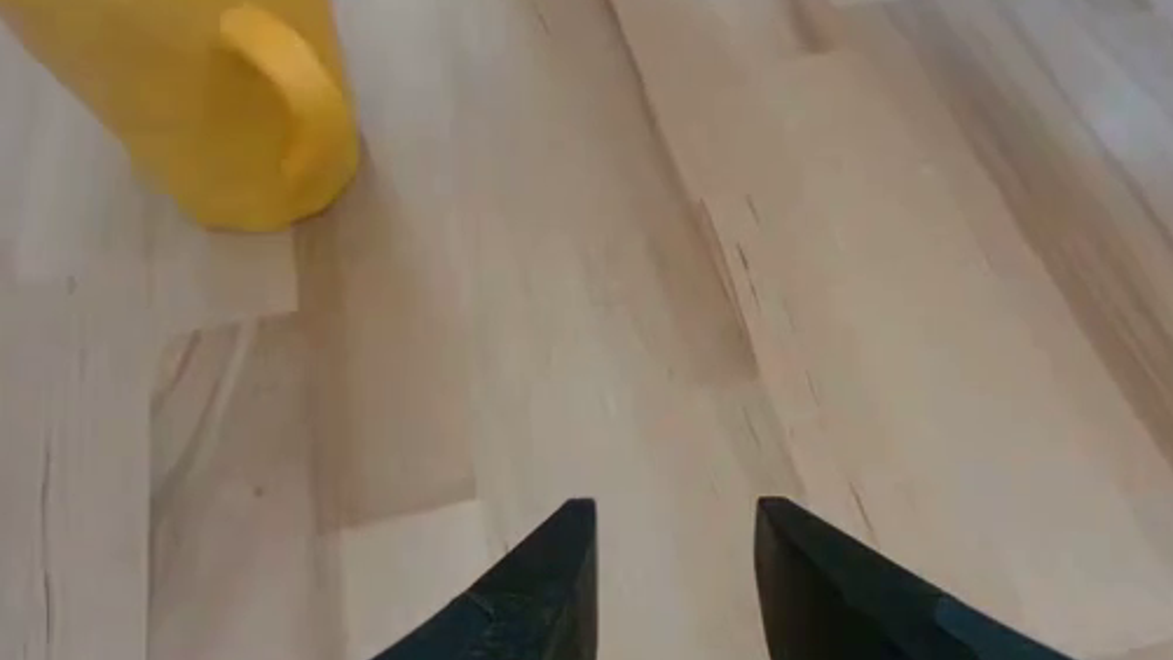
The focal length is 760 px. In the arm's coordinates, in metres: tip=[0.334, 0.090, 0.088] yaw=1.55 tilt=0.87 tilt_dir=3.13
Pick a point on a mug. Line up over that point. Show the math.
Mug: pixel (193, 52)
Where the gripper would land: (652, 656)
Gap right in the image ≈ -0.121 m
Gap up in the image ≈ 0.137 m
Image right, in the arm's axes = (cos(yaw), sin(yaw)) = (cos(1.55), sin(1.55)) = (0.021, 1.000)
Image up, in the arm's axes = (-sin(yaw), cos(yaw)) = (-1.000, 0.021)
Move = gap right · image right + gap up · image up = -0.121 · (0.021, 1.000) + 0.137 · (-1.000, 0.021) = (-0.140, -0.118) m
Target = tip + move = (0.334, 0.090) + (-0.140, -0.118) = (0.194, -0.028) m
Length of the move = √((-0.140)² + (-0.118)²) = 0.183 m
Lined up already (within 0.02 m)? 0.183 ≥ 0.02, so no
